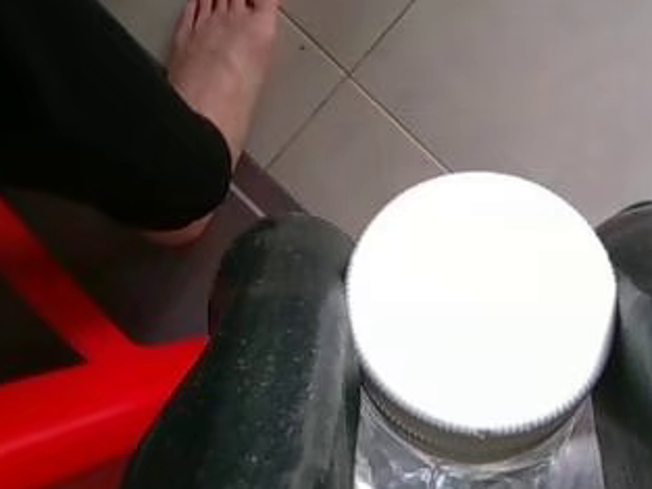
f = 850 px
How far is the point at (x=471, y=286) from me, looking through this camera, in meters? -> Roughly 0.081 m
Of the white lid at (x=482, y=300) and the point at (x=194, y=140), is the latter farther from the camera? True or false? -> True
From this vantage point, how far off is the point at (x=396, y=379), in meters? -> Roughly 0.078 m
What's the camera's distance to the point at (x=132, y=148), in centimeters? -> Roughly 44.4 cm
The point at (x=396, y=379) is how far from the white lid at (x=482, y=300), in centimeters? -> Roughly 1.1 cm
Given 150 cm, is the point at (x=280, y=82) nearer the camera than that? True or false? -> True
